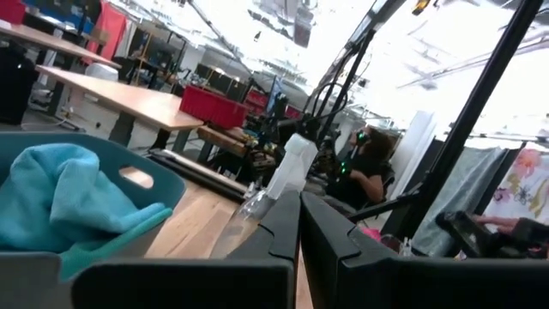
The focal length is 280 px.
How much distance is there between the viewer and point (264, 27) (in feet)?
16.72

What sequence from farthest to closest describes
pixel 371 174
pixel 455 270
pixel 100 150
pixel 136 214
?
1. pixel 371 174
2. pixel 100 150
3. pixel 136 214
4. pixel 455 270

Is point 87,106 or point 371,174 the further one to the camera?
point 87,106

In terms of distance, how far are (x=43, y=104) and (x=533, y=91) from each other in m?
5.39

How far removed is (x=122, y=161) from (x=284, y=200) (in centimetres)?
43.2

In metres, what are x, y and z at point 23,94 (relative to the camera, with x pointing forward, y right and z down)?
(2.642, -2.432, -0.597)

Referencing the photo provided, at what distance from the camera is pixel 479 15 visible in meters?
2.92

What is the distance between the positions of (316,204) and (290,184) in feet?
0.58

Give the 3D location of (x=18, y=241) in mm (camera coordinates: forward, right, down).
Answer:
(275, -258, 85)

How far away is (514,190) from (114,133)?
124.33 inches

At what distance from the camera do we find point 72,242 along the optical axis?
283 mm

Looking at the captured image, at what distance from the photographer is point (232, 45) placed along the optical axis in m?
5.18

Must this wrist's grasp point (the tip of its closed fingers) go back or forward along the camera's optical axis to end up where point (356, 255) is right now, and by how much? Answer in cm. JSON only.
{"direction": "back", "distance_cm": 4.9}

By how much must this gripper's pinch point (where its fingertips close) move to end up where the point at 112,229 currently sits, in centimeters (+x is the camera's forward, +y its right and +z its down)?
(17.5, -17.9, 5.6)

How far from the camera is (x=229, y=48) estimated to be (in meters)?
5.16

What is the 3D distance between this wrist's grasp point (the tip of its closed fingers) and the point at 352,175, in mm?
1851

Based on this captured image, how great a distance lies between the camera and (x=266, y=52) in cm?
515.5

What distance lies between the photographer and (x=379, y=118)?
16.320 ft

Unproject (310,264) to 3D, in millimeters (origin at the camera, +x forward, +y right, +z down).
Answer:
(86, 11, 33)

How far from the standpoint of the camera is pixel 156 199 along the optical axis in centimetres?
43.8

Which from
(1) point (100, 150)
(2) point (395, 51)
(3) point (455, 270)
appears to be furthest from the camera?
(2) point (395, 51)

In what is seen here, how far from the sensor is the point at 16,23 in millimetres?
2533

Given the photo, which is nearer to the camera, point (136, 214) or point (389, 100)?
point (136, 214)

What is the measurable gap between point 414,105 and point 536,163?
2.68 meters

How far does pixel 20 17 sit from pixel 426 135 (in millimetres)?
4777

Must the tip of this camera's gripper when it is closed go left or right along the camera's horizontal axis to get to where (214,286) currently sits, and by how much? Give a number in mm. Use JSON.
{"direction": "left", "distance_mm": 18}
